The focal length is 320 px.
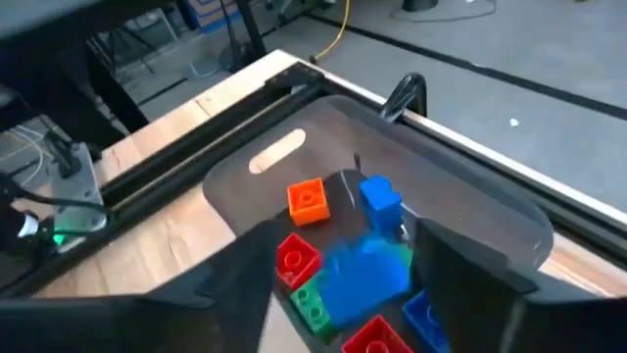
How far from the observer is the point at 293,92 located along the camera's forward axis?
413 mm

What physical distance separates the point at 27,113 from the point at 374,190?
654mm

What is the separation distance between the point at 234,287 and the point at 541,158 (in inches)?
59.88

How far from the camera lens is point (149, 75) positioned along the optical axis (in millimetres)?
2611

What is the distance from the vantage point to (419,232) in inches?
3.96

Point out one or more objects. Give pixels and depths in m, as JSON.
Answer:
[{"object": "blurred blue block", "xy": [364, 272], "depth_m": 0.211}, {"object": "orange block", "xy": [308, 200], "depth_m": 0.275}, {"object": "green block", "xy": [313, 304], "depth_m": 0.204}, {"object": "red block", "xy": [297, 257], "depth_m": 0.238}]

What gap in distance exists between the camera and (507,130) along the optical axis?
1.412 m

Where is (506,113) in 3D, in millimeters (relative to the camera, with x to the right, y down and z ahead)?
(878, -300, 1480)

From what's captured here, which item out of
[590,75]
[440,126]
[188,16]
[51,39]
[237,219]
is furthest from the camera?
[188,16]

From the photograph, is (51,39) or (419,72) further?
(419,72)

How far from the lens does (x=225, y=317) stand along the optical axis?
0.202 feet

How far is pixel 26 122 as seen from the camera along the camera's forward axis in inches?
22.37

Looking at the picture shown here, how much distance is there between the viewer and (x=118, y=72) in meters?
2.770

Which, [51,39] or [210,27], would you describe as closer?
[51,39]

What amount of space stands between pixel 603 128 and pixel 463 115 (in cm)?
54.0

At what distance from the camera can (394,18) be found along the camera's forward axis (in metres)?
2.374

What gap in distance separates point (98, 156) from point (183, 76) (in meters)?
2.254

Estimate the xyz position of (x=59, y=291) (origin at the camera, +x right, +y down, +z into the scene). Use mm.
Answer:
(-253, 111, 306)
